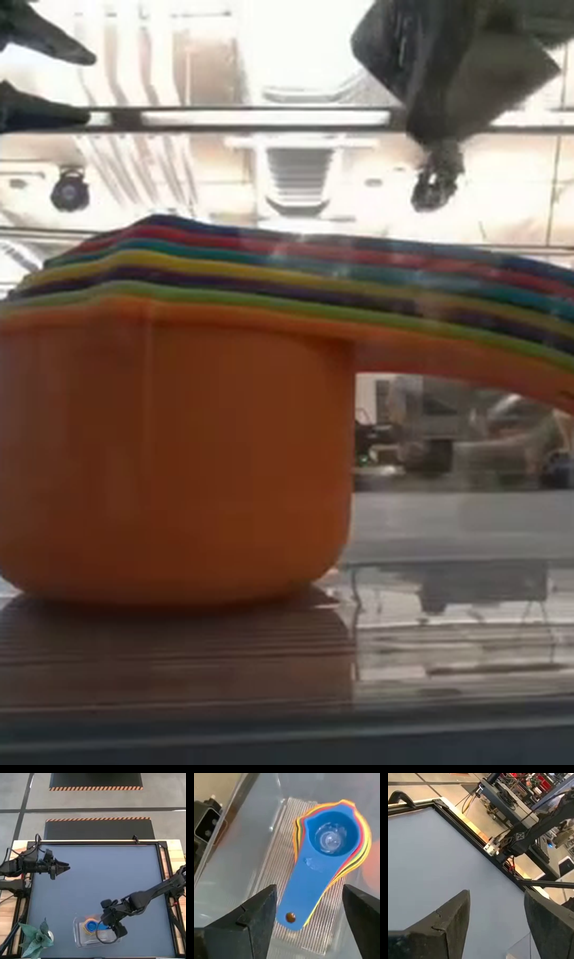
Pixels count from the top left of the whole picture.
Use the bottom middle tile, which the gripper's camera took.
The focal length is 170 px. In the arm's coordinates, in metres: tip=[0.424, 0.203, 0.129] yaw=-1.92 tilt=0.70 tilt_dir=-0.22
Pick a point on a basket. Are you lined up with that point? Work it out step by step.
Basket: at (275, 871)
Where the gripper would land, going straight down: (315, 902)
Offset right in the picture ≈ -0.054 m
Offset up in the picture ≈ 0.052 m
Picture right, in the arm's axes = (cos(yaw), sin(yaw)) = (cos(-1.92), sin(-1.92)) = (-0.342, -0.940)
Picture up, in the arm's axes = (-sin(yaw), cos(yaw)) = (0.940, -0.342)
Move = offset right × picture right + offset up × picture up = -0.054 × (-0.342, -0.940) + 0.052 × (0.940, -0.342) = (0.067, 0.033) m
Target = tip + move = (0.424, 0.203) + (0.067, 0.033) = (0.491, 0.236) m
Length of the move = √(0.067² + 0.033²) = 0.075 m
Lined up (within 0.02 m)? 0.075 ≥ 0.02, so no
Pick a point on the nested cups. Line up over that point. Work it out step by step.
Nested cups: at (330, 840)
Where the gripper would land, going straight down: (315, 902)
Offset right in the picture ≈ 0.016 m
Offset up in the picture ≈ 0.057 m
Picture right, in the arm's axes = (cos(yaw), sin(yaw)) = (cos(-1.92), sin(-1.92)) = (-0.342, -0.940)
Picture up, in the arm's axes = (-sin(yaw), cos(yaw)) = (0.940, -0.342)
Move = offset right × picture right + offset up × picture up = 0.016 × (-0.342, -0.940) + 0.057 × (0.940, -0.342) = (0.048, -0.035) m
Target = tip + move = (0.424, 0.203) + (0.048, -0.035) = (0.472, 0.168) m
Length of the move = √(0.048² + (-0.035)²) = 0.059 m
Lined up before the move (within 0.02 m)? 0.059 ≥ 0.02, so no
